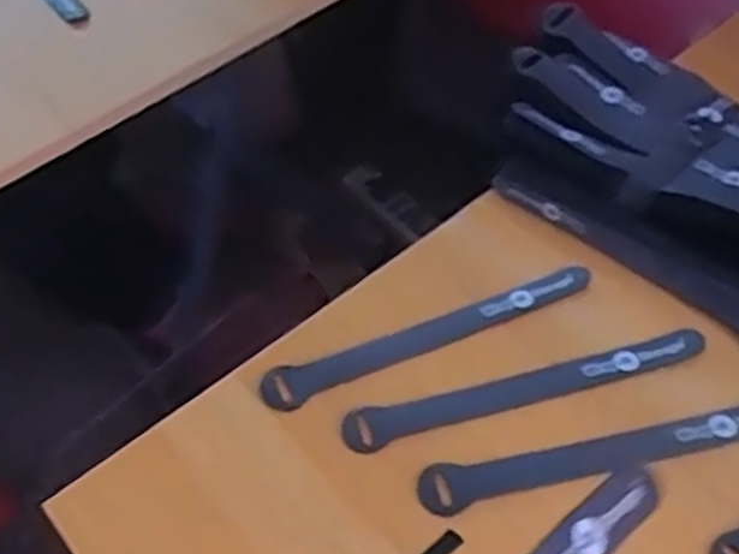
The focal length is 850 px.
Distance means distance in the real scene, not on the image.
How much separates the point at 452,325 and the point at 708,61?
31.8cm

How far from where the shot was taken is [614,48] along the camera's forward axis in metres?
0.590

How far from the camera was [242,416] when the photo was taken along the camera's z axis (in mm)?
457

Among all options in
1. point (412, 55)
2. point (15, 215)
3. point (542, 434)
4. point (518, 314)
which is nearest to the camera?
point (542, 434)

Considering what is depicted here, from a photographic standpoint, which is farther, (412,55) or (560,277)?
(412,55)

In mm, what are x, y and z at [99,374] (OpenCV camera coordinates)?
(-487, 177, 1512)

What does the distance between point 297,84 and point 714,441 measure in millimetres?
923

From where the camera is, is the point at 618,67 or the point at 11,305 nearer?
the point at 618,67

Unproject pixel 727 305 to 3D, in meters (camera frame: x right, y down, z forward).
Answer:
(0.198, 0.017, 0.471)

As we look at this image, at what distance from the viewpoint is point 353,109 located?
1235 mm

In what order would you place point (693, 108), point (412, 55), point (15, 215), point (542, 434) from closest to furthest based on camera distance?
point (542, 434)
point (693, 108)
point (15, 215)
point (412, 55)

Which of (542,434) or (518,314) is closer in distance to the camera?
(542,434)

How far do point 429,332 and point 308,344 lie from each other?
0.070 m

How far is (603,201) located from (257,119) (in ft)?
2.701

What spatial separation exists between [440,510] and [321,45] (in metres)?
0.893

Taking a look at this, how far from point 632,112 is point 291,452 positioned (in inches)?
12.13

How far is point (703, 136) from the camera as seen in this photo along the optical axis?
1.739ft

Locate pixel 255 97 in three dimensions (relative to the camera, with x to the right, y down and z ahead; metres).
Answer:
(-0.163, -0.253, 1.240)

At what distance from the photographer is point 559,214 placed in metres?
0.529

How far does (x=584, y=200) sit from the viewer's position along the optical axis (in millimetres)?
526

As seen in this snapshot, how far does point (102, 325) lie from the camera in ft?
4.751

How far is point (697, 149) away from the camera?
52.1cm

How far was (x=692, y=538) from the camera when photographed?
1.282ft
